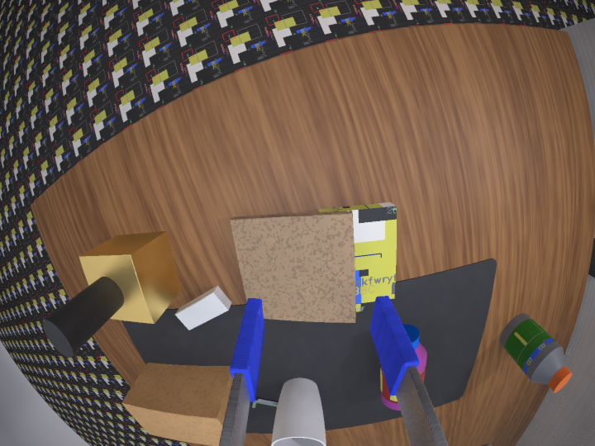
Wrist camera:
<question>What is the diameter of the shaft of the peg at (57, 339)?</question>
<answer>1.2 inches</answer>
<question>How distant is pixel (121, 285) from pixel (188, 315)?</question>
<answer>3.0 inches</answer>
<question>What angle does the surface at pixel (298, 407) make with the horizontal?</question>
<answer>87 deg</answer>
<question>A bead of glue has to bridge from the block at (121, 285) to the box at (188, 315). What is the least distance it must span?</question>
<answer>0.6 inches</answer>
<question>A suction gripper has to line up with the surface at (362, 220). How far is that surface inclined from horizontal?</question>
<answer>0 deg</answer>
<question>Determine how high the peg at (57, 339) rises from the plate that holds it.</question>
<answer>2.7 inches</answer>
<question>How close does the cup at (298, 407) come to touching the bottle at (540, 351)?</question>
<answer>9.8 inches</answer>
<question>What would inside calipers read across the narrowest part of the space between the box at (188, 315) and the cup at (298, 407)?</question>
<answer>4.7 inches</answer>
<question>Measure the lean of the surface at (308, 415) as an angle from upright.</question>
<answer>2 deg</answer>
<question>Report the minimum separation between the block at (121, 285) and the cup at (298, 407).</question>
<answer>6.1 inches</answer>
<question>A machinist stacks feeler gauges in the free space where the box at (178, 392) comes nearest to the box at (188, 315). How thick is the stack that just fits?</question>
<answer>2.6 inches</answer>
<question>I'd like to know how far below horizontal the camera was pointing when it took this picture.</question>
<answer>74 deg</answer>
